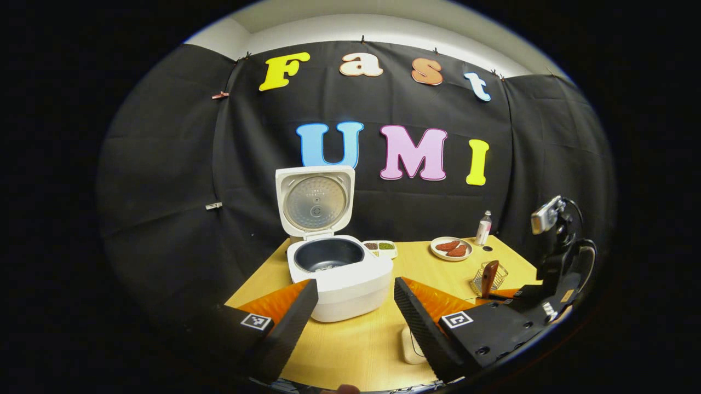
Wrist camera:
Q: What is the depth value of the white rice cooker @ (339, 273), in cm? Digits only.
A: 32.7
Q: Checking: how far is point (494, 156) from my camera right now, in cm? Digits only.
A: 76.2
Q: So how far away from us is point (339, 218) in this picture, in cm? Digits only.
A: 58.5
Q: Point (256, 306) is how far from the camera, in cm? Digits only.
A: 8.5
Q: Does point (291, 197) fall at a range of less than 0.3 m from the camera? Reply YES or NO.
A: NO
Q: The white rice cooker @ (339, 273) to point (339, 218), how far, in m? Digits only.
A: 0.278
